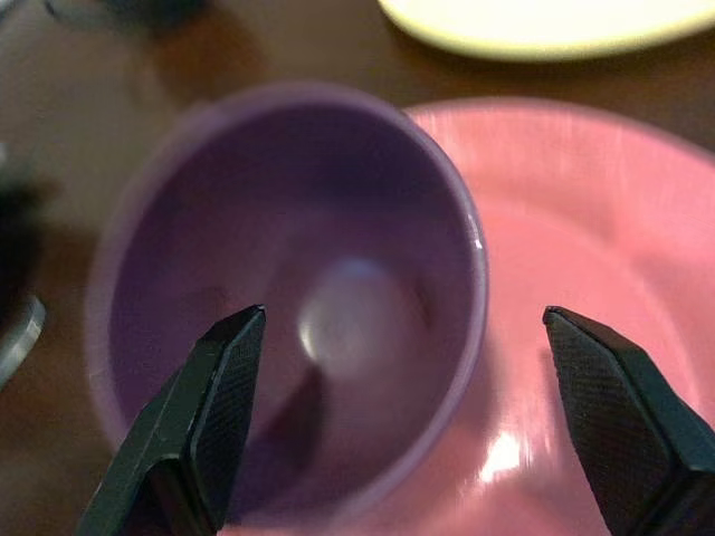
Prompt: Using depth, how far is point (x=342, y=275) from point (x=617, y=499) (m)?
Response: 0.101

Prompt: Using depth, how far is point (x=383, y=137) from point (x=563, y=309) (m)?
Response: 0.061

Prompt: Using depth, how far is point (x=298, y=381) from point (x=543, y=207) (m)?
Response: 0.101

